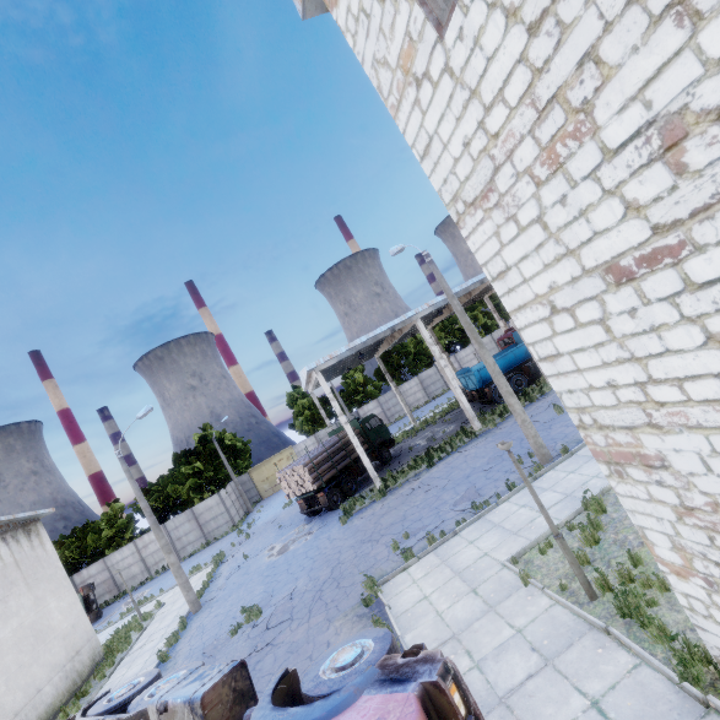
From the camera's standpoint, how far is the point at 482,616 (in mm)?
8478

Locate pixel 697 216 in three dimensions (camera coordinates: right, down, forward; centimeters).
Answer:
(251, -106, 293)

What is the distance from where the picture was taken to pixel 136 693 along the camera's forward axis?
23.9ft

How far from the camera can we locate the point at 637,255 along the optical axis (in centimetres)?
349

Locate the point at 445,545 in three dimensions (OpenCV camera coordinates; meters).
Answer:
(2.71, 5.87, 12.36)

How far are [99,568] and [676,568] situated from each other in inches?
1716

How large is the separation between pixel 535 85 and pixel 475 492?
1379cm

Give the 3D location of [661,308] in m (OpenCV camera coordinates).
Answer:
(2.69, -0.46, 3.51)

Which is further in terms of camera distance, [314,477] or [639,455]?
[314,477]

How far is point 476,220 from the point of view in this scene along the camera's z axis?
205 inches

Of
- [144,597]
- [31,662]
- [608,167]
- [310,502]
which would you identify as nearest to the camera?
[608,167]

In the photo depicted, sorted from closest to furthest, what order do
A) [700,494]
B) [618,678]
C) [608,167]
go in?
[608,167], [700,494], [618,678]

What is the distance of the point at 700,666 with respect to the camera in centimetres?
512

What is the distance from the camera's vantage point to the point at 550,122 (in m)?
3.62

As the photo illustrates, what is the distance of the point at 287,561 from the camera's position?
1928 centimetres

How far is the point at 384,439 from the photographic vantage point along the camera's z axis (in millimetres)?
28764

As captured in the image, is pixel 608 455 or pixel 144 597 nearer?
pixel 608 455

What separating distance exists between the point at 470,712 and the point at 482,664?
4.45 m

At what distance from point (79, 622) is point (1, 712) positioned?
5559mm

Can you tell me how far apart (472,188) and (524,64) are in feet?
4.86

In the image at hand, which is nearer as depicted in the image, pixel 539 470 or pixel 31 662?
pixel 539 470

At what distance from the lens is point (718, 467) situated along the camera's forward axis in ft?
12.4

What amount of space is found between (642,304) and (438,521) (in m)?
12.3
